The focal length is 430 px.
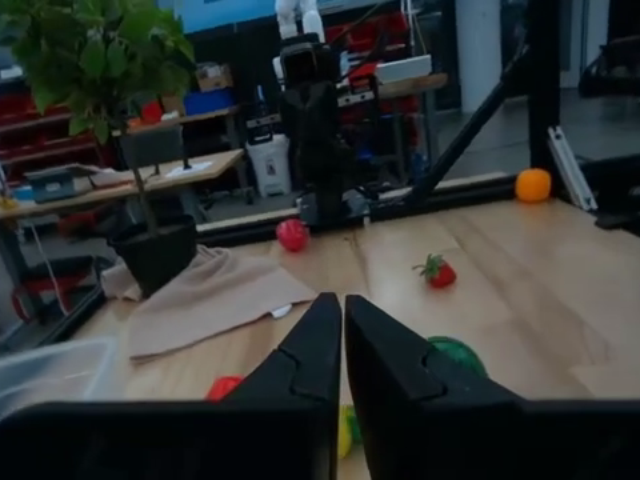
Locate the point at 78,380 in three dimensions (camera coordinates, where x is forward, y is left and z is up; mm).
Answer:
(341, 198, -115)

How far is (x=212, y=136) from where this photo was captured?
521.5 centimetres

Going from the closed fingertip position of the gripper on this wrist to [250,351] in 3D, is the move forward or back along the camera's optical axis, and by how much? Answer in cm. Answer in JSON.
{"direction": "forward", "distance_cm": 33.7}

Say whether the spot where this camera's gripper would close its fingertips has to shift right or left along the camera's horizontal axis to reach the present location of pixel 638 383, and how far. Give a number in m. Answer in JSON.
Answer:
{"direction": "right", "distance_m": 0.233}

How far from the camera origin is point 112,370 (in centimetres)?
32.5

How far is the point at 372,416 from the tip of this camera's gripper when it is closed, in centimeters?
3.1

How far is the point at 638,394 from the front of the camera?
1.051 feet

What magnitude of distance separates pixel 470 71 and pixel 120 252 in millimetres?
5375

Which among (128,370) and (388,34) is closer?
(128,370)

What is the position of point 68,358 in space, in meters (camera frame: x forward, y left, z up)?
(0.337, 0.203, -0.095)

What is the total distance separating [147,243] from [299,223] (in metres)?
0.246

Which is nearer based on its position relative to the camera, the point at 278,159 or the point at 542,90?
the point at 542,90

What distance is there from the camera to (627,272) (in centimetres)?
46.9

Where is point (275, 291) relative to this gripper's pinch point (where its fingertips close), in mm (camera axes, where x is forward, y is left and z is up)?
(455, 65, -47)

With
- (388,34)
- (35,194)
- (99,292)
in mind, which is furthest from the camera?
(388,34)

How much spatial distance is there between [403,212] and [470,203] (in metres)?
0.117

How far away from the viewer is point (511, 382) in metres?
0.347

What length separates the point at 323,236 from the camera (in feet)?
2.453

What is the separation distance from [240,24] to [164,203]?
297.6 cm

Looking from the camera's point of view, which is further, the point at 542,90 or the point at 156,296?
the point at 542,90

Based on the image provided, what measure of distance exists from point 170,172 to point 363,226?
2.169 m

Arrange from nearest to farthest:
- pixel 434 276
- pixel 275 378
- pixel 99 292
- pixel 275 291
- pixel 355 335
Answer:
pixel 275 378
pixel 355 335
pixel 434 276
pixel 275 291
pixel 99 292

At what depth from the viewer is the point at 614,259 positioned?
501 mm

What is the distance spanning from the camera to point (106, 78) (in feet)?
1.689

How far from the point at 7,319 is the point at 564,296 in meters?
3.835

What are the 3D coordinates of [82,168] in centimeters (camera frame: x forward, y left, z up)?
(258.6, 146.2, 43.8)

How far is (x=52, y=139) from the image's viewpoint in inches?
203.15
